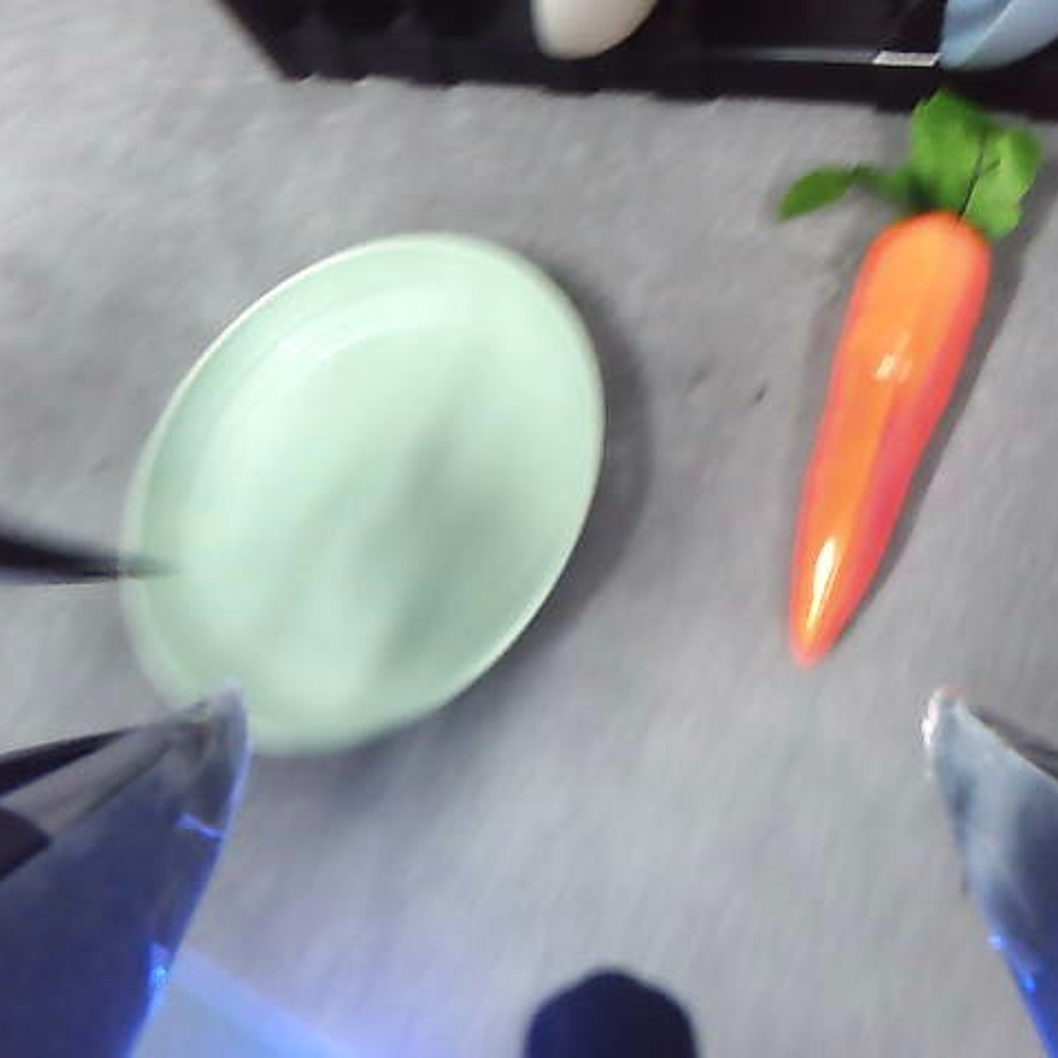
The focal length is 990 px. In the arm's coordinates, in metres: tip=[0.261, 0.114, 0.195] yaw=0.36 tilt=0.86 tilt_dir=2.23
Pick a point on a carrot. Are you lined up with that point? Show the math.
Carrot: pixel (918, 303)
Where the gripper would land if lowered straight down: (784, 870)
Offset right in the picture ≈ 0.057 m
Offset up in the picture ≈ 0.159 m
Picture right, in the arm's axes = (cos(yaw), sin(yaw)) = (cos(0.36), sin(0.36)) = (0.936, 0.352)
Picture up, in the arm's axes = (-sin(yaw), cos(yaw)) = (-0.352, 0.936)
Move = offset right · picture right + offset up · picture up = 0.057 · (0.936, 0.352) + 0.159 · (-0.352, 0.936) = (-0.003, 0.169) m
Goal = tip + move = (0.261, 0.114) + (-0.003, 0.169) = (0.258, 0.283) m
Distance to move = √((-0.003)² + 0.169²) = 0.169 m
Lined up (within 0.02 m)? 0.169 ≥ 0.02, so no
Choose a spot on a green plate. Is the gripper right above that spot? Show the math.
Green plate: pixel (364, 486)
Where the gripper would land if lowered straight down: (784, 870)
Offset right in the picture ≈ -0.155 m
Offset up in the picture ≈ 0.147 m
Picture right, in the arm's axes = (cos(yaw), sin(yaw)) = (cos(0.36), sin(0.36)) = (0.936, 0.352)
Picture up, in the arm's axes = (-sin(yaw), cos(yaw)) = (-0.352, 0.936)
Move = offset right · picture right + offset up · picture up = -0.155 · (0.936, 0.352) + 0.147 · (-0.352, 0.936) = (-0.197, 0.083) m
Goal = tip + move = (0.261, 0.114) + (-0.197, 0.083) = (0.064, 0.197) m
Distance to move = √((-0.197)² + 0.083²) = 0.214 m
Lined up (within 0.02 m)? 0.214 ≥ 0.02, so no
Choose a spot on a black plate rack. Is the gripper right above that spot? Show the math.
Black plate rack: pixel (794, 49)
Where the gripper would land if lowered straight down: (784, 870)
Offset right in the picture ≈ 0.028 m
Offset up in the picture ≈ 0.288 m
Picture right, in the arm's axes = (cos(yaw), sin(yaw)) = (cos(0.36), sin(0.36)) = (0.936, 0.352)
Picture up, in the arm's axes = (-sin(yaw), cos(yaw)) = (-0.352, 0.936)
Move = offset right · picture right + offset up · picture up = 0.028 · (0.936, 0.352) + 0.288 · (-0.352, 0.936) = (-0.075, 0.279) m
Goal = tip + move = (0.261, 0.114) + (-0.075, 0.279) = (0.186, 0.393) m
Distance to move = √((-0.075)² + 0.279²) = 0.289 m
Lined up (within 0.02 m)? 0.289 ≥ 0.02, so no
